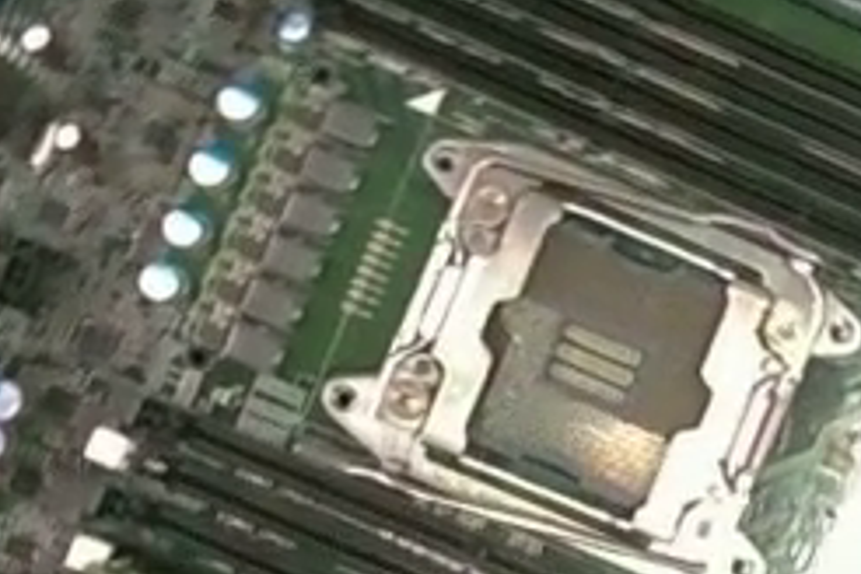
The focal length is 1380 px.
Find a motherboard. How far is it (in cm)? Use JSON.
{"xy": [491, 383], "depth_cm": 29.8}
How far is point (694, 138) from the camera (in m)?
0.302
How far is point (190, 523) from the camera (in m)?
0.294
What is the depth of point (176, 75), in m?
0.299
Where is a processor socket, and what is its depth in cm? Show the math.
Pixel: (600, 358)
Endpoints: (414, 293), (778, 429)
Span in the image = sqrt((778 - 414)^2 + (429 - 293)^2) = 389 px
Real span: about 8.4 cm
Distance = focal length * real span / span in the image = 1380 * 8.4 / 389 = 29.8 cm
